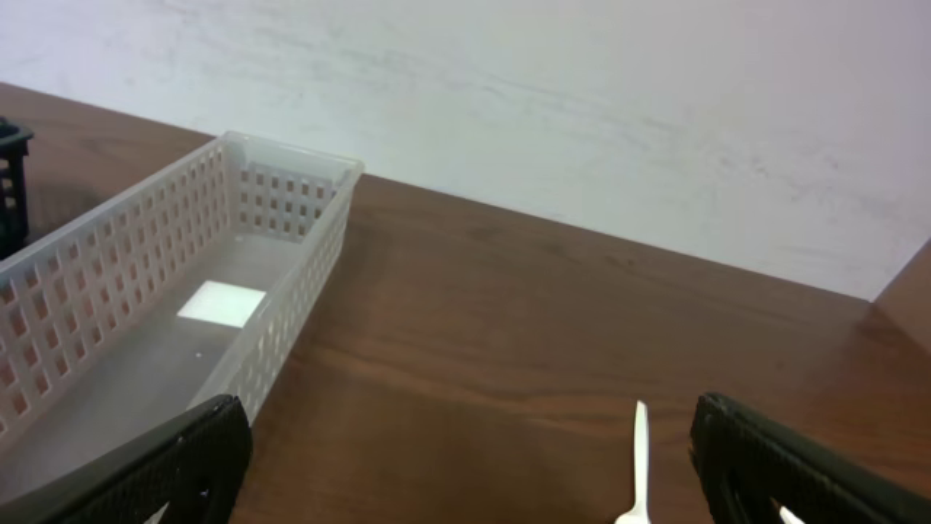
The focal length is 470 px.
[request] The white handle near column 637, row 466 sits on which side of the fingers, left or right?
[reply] The answer is right.
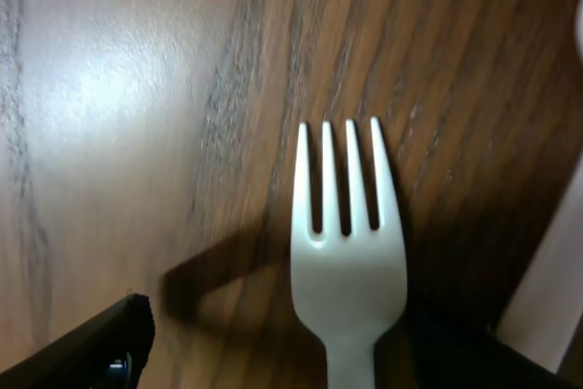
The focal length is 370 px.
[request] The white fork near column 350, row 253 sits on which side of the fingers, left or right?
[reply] The answer is right.
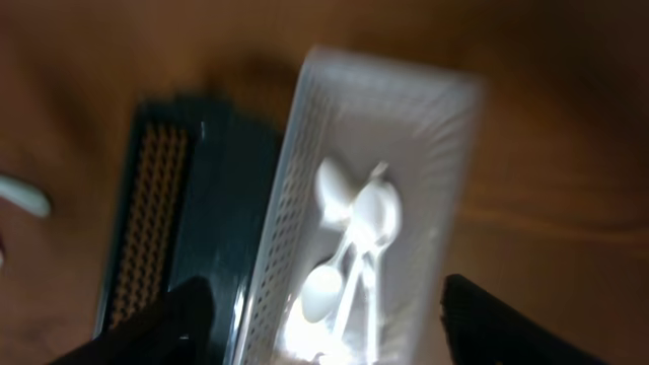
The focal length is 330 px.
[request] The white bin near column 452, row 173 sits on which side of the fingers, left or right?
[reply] The answer is right.
